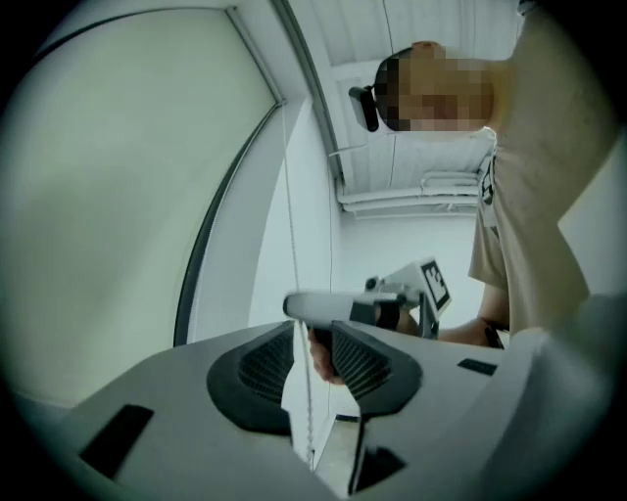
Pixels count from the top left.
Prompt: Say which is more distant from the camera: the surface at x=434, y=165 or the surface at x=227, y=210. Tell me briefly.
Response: The more distant is the surface at x=434, y=165.

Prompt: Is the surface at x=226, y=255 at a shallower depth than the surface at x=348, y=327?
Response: No

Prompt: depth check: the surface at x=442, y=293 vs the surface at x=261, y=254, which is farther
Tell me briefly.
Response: Looks like the surface at x=261, y=254.

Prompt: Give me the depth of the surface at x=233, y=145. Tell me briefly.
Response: Close to 48.5 cm.

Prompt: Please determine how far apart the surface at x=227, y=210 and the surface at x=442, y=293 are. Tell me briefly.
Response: They're about 55.7 cm apart.

